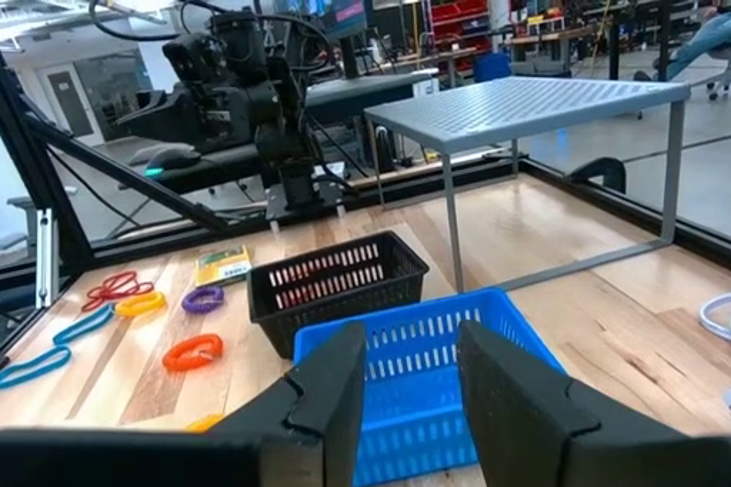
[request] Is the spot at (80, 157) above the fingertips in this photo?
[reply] Yep.
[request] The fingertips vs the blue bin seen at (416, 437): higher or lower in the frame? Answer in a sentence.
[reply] In the frame, the fingertips appear higher than the blue bin seen at (416, 437).
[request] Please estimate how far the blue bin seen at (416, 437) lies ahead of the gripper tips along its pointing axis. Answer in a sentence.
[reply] To be level with the blue bin seen at (416, 437), the gripper must still advance 10.3 cm.
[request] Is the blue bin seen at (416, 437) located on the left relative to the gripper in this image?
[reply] Nope
